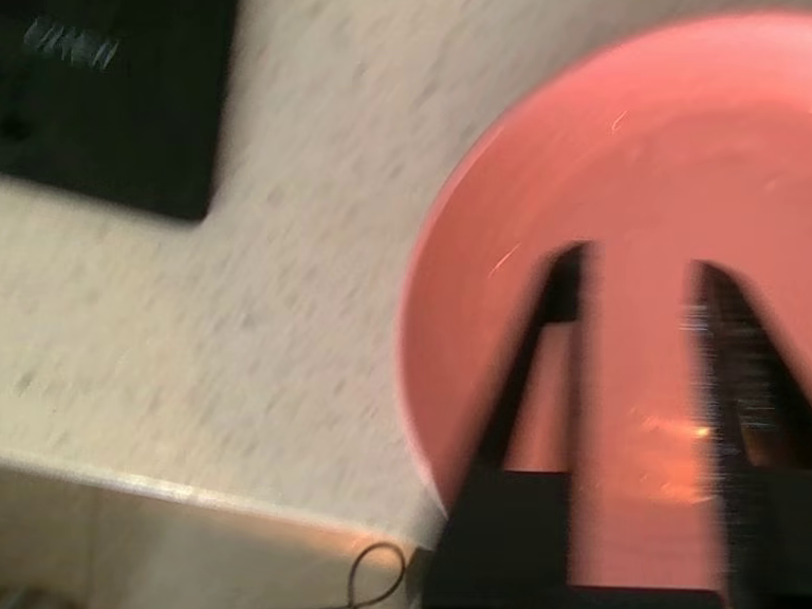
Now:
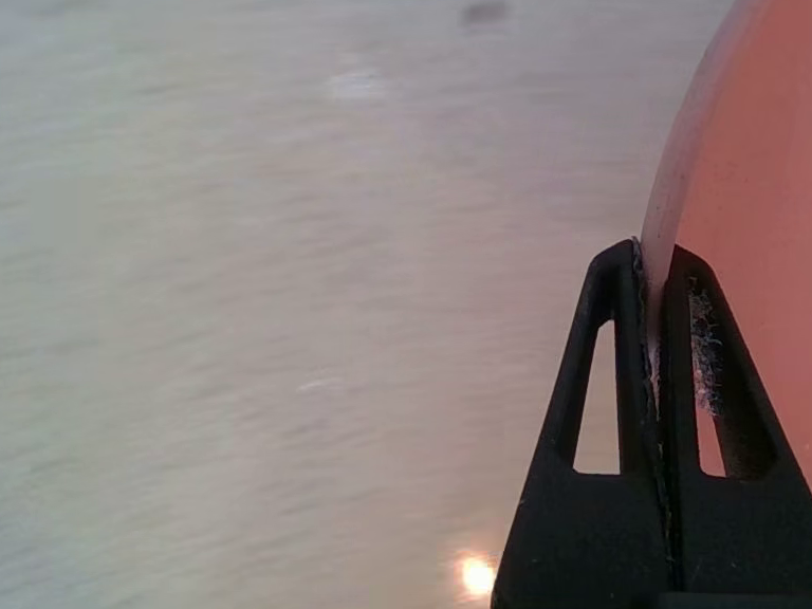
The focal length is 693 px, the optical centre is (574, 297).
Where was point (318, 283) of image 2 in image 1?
[712, 155]
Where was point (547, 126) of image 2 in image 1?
out of view
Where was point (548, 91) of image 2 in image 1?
out of view
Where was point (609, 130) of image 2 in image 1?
out of view
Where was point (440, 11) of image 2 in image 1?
out of view
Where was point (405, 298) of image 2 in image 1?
[796, 178]
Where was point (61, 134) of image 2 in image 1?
out of view
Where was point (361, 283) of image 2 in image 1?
[754, 159]
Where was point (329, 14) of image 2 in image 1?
out of view
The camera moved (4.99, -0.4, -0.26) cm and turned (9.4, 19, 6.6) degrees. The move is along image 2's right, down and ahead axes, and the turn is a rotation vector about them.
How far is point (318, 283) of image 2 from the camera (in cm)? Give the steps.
Match in image 1: (712, 155)
Lens distortion: small
Without the rotation = (712, 155) rotated by (-9.4, -19, -6.6) degrees = (469, 271)
Shift in x = 469 − 318 = 151 px
Pixels from centre = 469 − 574 = -105 px
Depth = (focal length × move right − pixels from centre × move ahead) ÷ shift = (693 × 4.99 − (-105) × (-0.26)) ÷ 151 = (3458.07 − 27.3) ÷ 151 = 3430.77 ÷ 151 = 22.7 cm
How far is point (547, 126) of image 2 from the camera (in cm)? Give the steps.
Match in image 1: out of view, so can't triangulate
Depth by eye ≈ 24.9 cm
